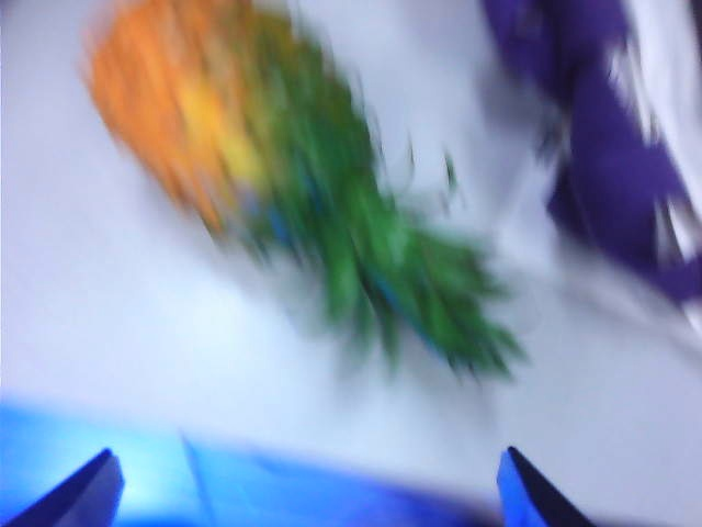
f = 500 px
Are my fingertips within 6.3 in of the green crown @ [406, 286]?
yep
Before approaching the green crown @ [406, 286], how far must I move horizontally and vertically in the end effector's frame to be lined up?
1.1 in to the right; 1.3 in down
